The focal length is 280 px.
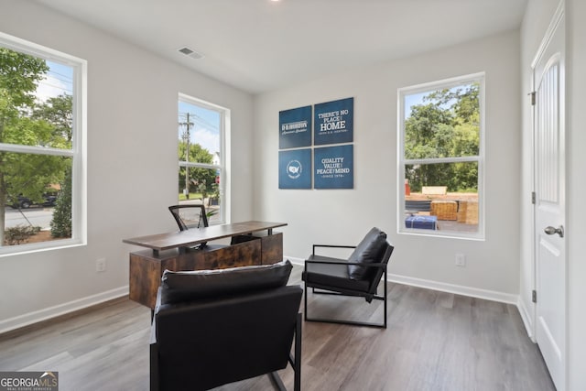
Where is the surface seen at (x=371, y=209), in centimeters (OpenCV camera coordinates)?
(106, 19, 382)

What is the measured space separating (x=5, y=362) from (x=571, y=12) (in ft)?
13.3

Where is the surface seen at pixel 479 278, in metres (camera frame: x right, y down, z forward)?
(2.07, 0.93, 3.15)

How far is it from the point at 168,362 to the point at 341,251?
3.06 meters

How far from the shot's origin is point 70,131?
288cm

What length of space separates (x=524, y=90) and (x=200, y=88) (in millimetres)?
3828

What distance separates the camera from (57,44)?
8.79ft

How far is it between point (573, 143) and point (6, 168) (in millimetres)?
4069

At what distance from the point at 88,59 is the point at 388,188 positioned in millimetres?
3664

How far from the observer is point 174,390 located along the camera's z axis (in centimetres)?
131

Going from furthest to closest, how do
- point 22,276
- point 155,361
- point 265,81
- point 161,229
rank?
point 265,81
point 161,229
point 22,276
point 155,361

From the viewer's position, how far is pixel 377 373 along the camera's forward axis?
1.86m

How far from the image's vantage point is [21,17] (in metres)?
2.47

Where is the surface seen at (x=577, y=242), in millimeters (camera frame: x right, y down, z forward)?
(1412, 232, 1406)

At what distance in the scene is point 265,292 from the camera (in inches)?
55.5

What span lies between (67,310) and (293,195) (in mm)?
3064

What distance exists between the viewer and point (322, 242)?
14.0 ft

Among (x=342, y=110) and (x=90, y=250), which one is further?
(x=342, y=110)

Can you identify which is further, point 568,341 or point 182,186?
point 182,186

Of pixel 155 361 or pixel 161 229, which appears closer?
pixel 155 361

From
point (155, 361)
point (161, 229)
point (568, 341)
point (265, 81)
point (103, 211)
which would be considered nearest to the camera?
point (155, 361)

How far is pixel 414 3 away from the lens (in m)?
2.55

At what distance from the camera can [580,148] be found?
1.39m
